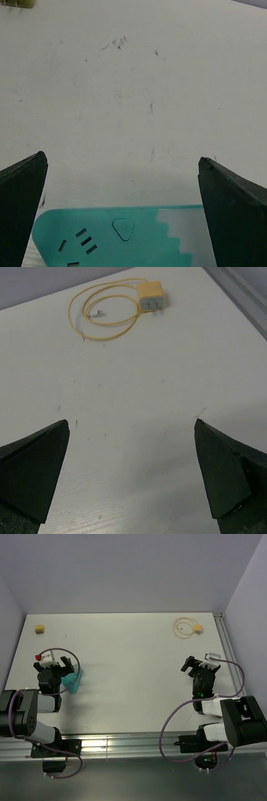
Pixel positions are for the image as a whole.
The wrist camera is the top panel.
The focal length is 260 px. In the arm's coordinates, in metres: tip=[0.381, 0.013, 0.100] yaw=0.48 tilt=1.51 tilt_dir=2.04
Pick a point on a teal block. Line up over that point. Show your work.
Teal block: at (127, 250)
Where the gripper would land: (107, 213)
Error right in the picture ≈ 0.012 m
Error up in the picture ≈ -0.036 m
Picture right, in the arm's axes = (cos(yaw), sin(yaw)) = (cos(0.48), sin(0.48)) = (0.887, 0.462)
Picture up, in the arm's axes = (-sin(yaw), cos(yaw)) = (-0.462, 0.887)
Move = error right × picture right + error up × picture up = 0.012 × (0.887, 0.462) + (-0.036) × (-0.462, 0.887) = (0.027, -0.026) m
Goal = tip + move = (0.381, 0.013) + (0.027, -0.026) = (0.408, -0.013) m
Distance to move = √(0.027² + (-0.026)²) = 0.037 m
Lined up already (within 0.02 m)? 0.037 ≥ 0.02, so no
